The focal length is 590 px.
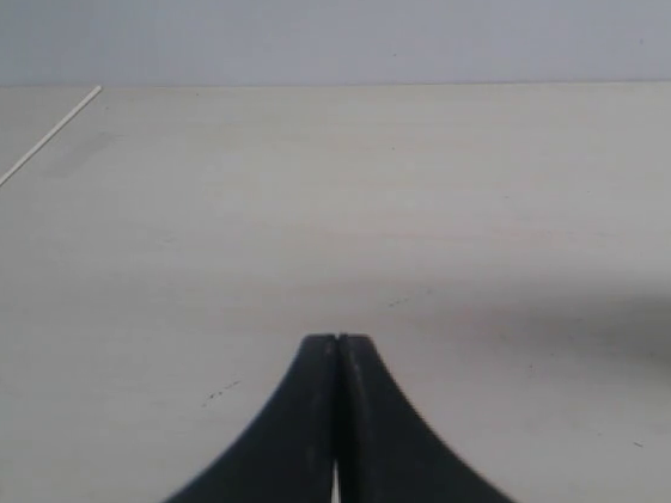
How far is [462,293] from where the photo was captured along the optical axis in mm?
389

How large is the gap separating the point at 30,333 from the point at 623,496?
350 mm

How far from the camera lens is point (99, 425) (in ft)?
1.072

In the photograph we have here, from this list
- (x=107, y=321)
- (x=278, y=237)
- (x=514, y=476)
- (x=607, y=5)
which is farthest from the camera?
(x=607, y=5)

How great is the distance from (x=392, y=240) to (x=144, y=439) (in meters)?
0.215

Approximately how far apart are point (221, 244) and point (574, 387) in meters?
0.259

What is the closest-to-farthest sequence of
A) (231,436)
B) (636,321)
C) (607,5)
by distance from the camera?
(231,436)
(636,321)
(607,5)

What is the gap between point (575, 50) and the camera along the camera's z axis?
61.2 cm

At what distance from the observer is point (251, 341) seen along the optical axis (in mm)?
367

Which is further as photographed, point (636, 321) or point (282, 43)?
point (282, 43)

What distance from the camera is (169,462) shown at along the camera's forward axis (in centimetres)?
30.6

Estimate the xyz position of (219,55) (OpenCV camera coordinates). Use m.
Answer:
(-0.131, -0.222, 0.657)

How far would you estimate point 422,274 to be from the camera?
40.6 cm

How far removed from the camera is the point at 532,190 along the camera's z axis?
18.81 inches

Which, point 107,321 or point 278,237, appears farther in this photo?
point 278,237

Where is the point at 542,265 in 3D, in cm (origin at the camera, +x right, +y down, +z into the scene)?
(14.2, 1.0, 40.5)

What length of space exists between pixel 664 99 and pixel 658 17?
0.082 meters

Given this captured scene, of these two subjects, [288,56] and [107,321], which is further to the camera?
[288,56]

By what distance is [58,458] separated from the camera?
31.3cm

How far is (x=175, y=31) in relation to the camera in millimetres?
644

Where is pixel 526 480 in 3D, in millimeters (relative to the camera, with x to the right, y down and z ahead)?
(91, 108, 287)

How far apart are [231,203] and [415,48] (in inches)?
11.26

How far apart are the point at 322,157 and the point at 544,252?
0.727 ft
